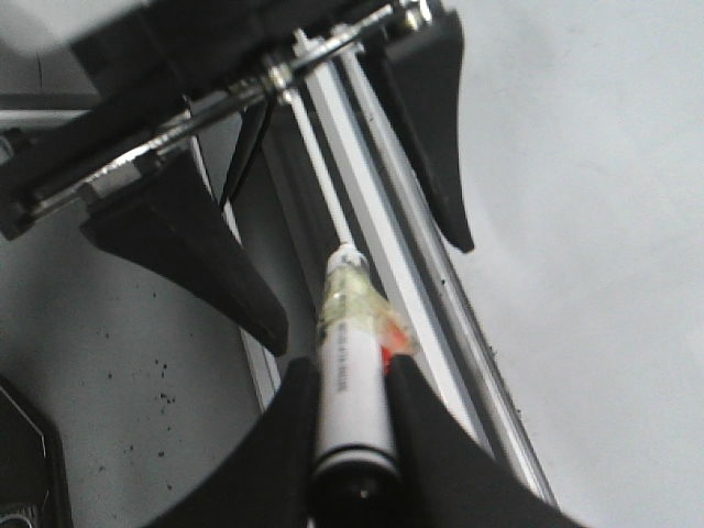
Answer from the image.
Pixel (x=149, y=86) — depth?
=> 126 millimetres
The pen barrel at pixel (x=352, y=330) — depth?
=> 119 millimetres
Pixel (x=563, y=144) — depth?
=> 240 millimetres
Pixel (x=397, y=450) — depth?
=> 86 millimetres
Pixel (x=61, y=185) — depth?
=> 146 millimetres
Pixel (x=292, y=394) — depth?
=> 94 millimetres
